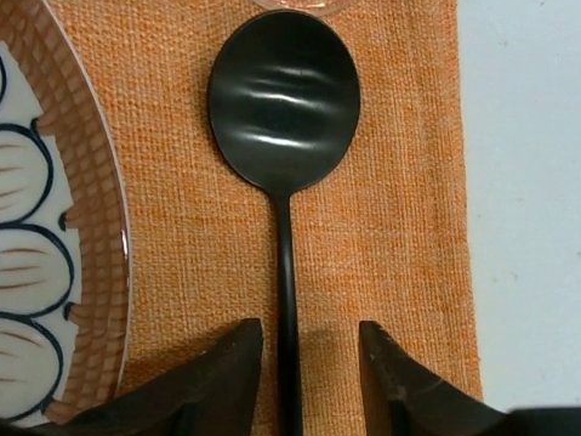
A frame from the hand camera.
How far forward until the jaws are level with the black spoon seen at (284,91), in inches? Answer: 2
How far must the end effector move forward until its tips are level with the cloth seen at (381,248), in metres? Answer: 0.03
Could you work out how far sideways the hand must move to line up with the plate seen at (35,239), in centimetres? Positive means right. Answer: -6
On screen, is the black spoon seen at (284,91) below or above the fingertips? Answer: above
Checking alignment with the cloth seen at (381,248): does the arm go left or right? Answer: right
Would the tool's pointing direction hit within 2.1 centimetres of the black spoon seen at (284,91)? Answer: no
